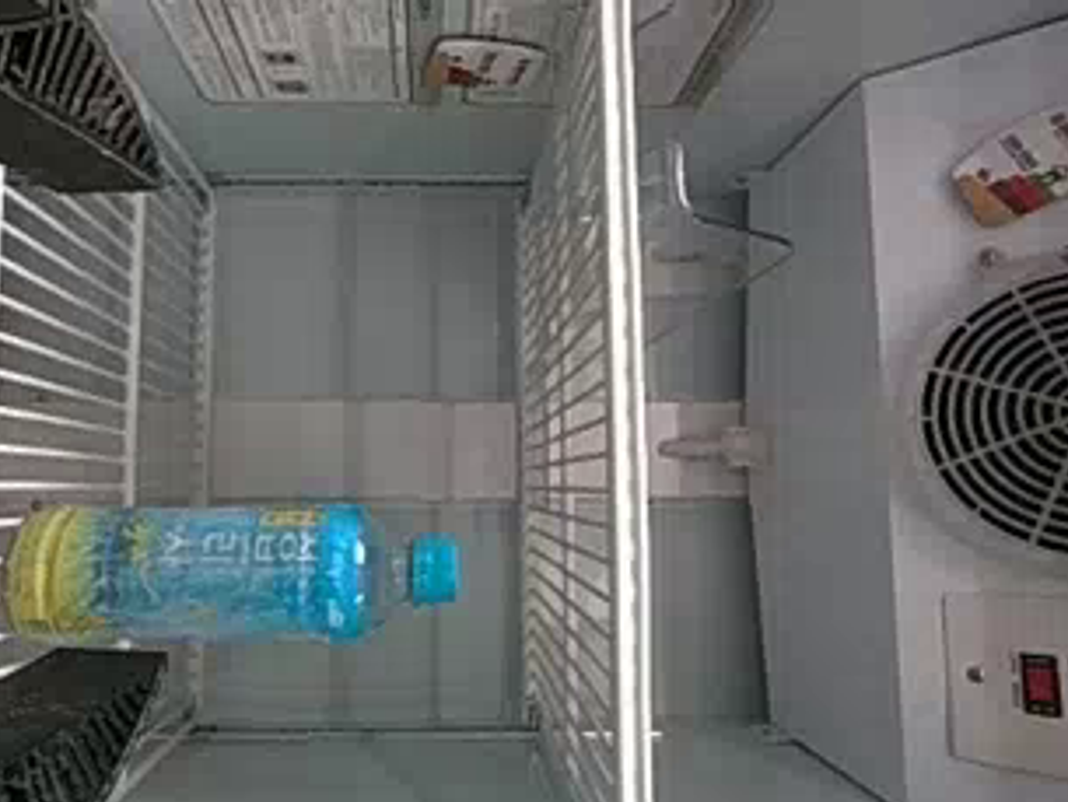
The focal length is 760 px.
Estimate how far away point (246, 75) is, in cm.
49.0
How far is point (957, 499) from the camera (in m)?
0.431
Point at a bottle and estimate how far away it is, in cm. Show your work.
Position in the image: (120, 572)
Edge pixels: (8, 577), (456, 571)
Apparent size = √((456 − 8)² + (577 − 571)²) = 448 px
Actual size ≈ 20.5 cm
Distance from the camera = focal length × actual size / apparent size = 760 × 20.5 / 448 = 34.8 cm
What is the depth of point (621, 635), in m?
0.313
